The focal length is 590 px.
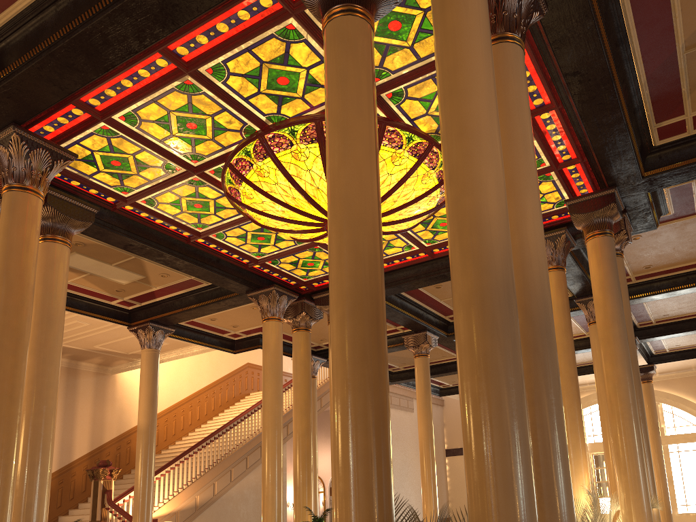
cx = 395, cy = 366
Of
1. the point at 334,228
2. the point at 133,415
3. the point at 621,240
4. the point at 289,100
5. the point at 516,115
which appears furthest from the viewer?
the point at 133,415

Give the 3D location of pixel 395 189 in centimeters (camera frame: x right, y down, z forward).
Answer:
(-1, -210, 703)

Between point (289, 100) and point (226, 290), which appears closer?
point (289, 100)

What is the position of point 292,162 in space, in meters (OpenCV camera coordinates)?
(-1.17, -2.28, 6.59)

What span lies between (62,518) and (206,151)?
11.8 meters

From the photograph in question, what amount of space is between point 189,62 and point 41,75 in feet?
4.08

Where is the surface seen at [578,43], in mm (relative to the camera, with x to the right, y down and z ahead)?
(1556, -2803, 5137)

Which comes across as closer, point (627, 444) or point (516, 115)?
point (516, 115)

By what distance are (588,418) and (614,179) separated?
58.3ft

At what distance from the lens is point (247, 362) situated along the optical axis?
2174 cm

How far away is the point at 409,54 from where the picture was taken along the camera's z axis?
18.2 ft

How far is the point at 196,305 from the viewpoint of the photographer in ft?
36.5

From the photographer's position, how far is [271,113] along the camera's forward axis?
6.24 meters

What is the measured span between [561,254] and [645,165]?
5.78 ft

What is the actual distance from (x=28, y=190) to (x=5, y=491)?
2944 millimetres

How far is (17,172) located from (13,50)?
1.20 meters

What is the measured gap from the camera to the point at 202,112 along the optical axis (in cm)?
615

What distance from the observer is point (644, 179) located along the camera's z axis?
748cm

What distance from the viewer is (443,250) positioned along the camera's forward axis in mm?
9921

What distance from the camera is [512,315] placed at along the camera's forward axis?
313cm

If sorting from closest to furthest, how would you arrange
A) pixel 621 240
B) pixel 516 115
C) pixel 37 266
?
1. pixel 516 115
2. pixel 37 266
3. pixel 621 240

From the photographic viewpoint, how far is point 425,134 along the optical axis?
6.64 metres

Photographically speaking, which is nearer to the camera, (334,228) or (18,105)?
(334,228)
